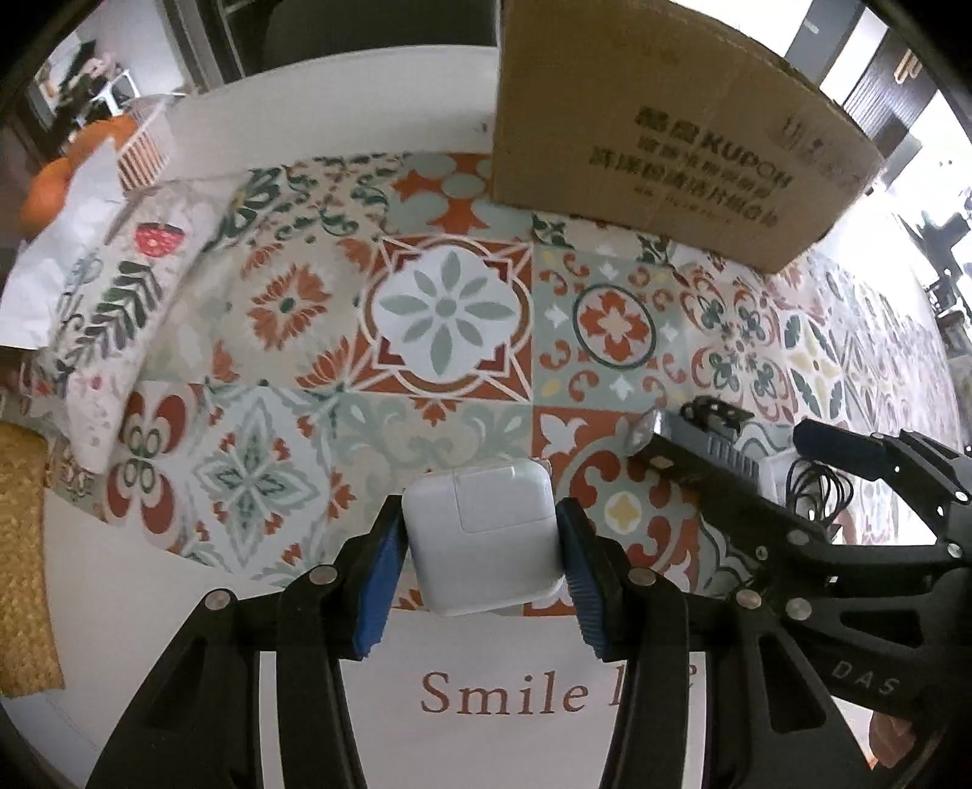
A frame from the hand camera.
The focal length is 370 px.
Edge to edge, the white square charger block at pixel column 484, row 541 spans 0.041 m.
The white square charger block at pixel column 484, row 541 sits 0.098 m from the camera.
